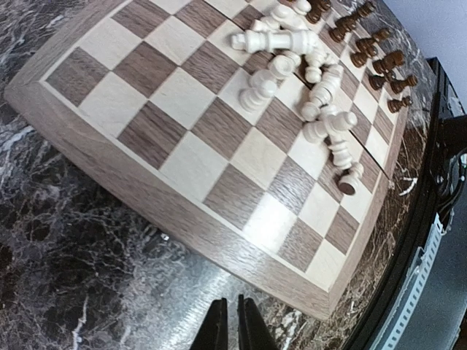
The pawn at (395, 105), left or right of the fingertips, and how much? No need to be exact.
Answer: Just about 17 centimeters to the right.
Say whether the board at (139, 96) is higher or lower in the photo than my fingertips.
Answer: In the photo, the board at (139, 96) appears higher than the fingertips.
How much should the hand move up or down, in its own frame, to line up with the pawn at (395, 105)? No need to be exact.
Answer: Shift 7 centimeters up.
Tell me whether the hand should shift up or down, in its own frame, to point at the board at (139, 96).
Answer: The gripper should go up.
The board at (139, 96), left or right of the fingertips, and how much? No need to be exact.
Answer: Just about 5 centimeters to the left.
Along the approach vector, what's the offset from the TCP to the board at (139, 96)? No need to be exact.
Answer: 8 centimeters ahead.
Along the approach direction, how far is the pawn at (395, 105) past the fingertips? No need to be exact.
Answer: Close to 16 centimeters.
